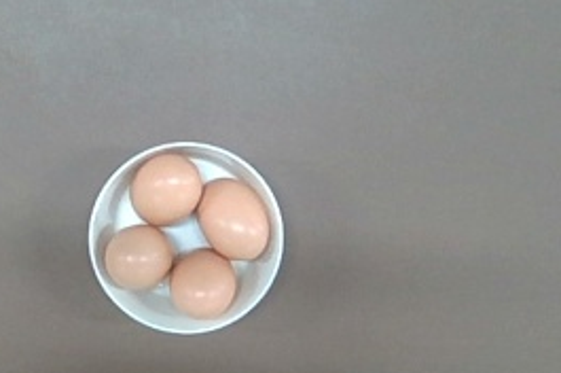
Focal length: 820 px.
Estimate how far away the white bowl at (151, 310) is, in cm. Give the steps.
Actual span ≈ 12.1 cm
Edges: (89, 238), (282, 238)
Span in the image = 282 − 89 = 193 px
Depth = focal length × actual span ÷ span in the image = 820 × 12.1 ÷ 193 = 51.4 cm
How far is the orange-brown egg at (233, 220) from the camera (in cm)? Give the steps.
Actual span ≈ 5.3 cm
Edges: (214, 181), (252, 257)
Span in the image = √((252 − 214)² + (257 − 181)²) = 85 px
Depth = focal length × actual span ÷ span in the image = 820 × 5.3 ÷ 85 = 51.1 cm
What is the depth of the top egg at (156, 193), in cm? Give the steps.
Actual span ≈ 4.4 cm
Edges: (133, 205), (198, 173)
Span in the image = √((198 − 133)² + (205 − 173)²) = 72 px
Depth = focal length × actual span ÷ span in the image = 820 × 4.4 ÷ 72 = 50.1 cm
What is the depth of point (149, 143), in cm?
53.9
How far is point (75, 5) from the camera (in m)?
0.522
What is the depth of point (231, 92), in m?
0.530
